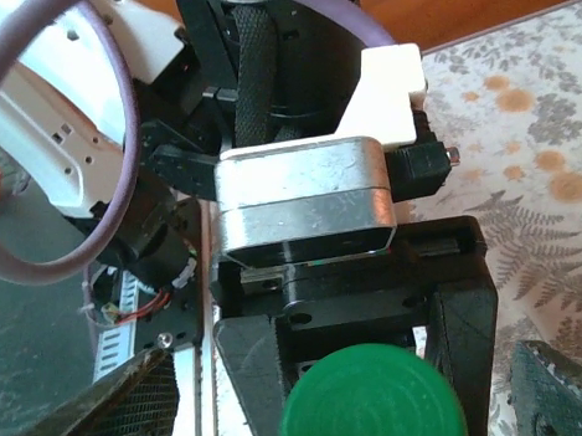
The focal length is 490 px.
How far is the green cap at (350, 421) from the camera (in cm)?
10.0
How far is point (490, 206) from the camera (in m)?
0.494
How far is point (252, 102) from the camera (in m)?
0.188
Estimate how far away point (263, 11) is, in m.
0.166
